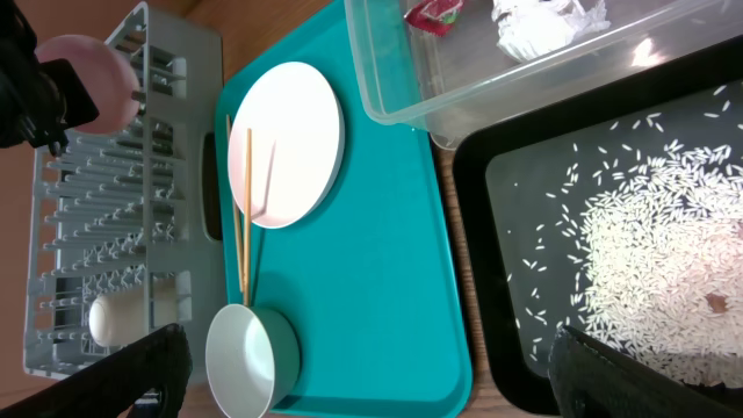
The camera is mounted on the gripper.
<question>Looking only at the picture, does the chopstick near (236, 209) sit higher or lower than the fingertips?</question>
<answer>higher</answer>
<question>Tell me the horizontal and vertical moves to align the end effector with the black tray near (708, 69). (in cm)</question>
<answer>right 18.5, up 5.5</answer>
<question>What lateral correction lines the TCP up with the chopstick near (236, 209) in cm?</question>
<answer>left 17.1</answer>
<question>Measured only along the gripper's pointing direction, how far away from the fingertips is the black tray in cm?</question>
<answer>14.6</answer>
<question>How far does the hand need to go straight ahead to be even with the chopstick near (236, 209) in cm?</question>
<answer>36.3</answer>
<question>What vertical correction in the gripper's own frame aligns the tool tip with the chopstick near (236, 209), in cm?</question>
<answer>down 13.0</answer>
